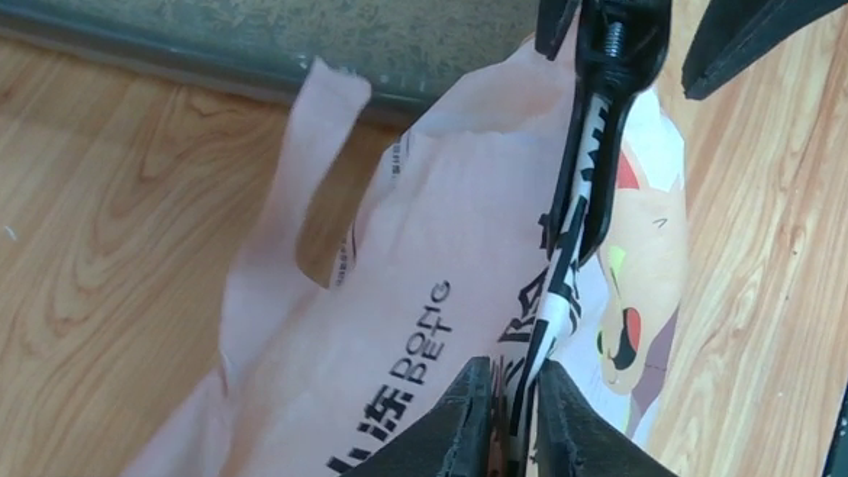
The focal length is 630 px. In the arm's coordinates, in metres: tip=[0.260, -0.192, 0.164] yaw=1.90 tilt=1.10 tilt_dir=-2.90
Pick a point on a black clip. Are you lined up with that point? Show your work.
Black clip: pixel (624, 21)
Spot straight below the gripper: (512, 372)
Gap right in the image ≈ 0.023 m
Gap up in the image ≈ 0.084 m
Image right, in the arm's axes = (cos(yaw), sin(yaw)) = (cos(1.90), sin(1.90)) = (-0.323, 0.946)
Image up, in the arm's axes = (-sin(yaw), cos(yaw)) = (-0.946, -0.323)
Move = gap right * image right + gap up * image up = 0.023 * (-0.323, 0.946) + 0.084 * (-0.946, -0.323) = (-0.087, -0.005) m
Target = tip + move = (0.260, -0.192) + (-0.087, -0.005) = (0.173, -0.197) m
Distance to move = sqrt((-0.087)^2 + (-0.005)^2) = 0.087 m
Lined up (within 0.02 m)? 0.087 >= 0.02, so no
